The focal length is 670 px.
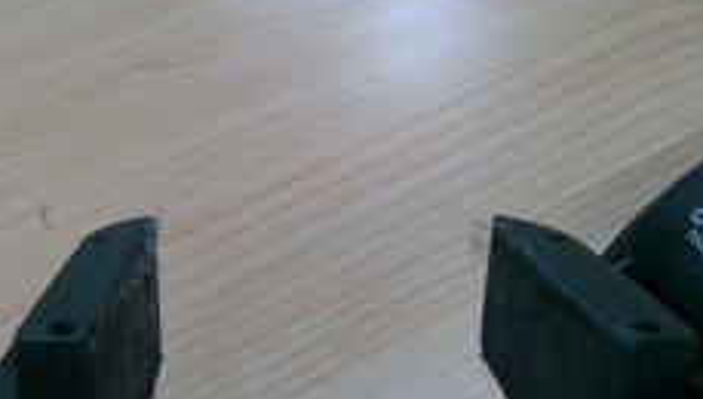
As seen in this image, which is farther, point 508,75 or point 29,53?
point 29,53

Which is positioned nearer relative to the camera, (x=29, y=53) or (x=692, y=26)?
(x=692, y=26)

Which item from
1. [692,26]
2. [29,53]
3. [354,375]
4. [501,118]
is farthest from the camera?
[29,53]

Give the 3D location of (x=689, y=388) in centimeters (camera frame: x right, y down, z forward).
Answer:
(3.5, 2.0, 7.5)

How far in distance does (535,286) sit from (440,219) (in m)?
0.138

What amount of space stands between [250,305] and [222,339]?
14 mm

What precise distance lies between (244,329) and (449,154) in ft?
0.326

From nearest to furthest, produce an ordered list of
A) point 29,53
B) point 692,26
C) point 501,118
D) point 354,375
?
point 354,375
point 501,118
point 692,26
point 29,53

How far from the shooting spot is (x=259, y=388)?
19.0 centimetres

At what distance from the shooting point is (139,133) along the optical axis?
267 millimetres

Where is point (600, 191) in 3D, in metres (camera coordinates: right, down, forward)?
(0.081, -0.002, 0.235)

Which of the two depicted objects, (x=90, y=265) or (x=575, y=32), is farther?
(x=575, y=32)

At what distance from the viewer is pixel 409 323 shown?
203 millimetres

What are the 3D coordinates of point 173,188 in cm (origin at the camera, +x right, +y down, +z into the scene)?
(-6.7, -0.4, 24.5)

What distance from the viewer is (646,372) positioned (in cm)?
7.3

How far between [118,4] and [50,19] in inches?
1.42

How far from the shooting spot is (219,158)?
0.836 ft

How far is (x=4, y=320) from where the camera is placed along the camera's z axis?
208mm

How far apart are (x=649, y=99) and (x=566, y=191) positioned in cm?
5.7

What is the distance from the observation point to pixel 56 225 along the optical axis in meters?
0.235

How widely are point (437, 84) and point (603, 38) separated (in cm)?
7.1

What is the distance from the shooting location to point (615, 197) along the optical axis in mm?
232

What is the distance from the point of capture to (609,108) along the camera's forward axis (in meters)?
0.261
